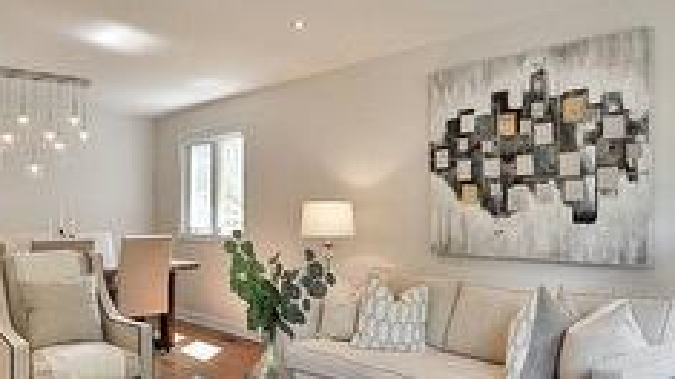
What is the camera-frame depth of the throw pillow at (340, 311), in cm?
380.7
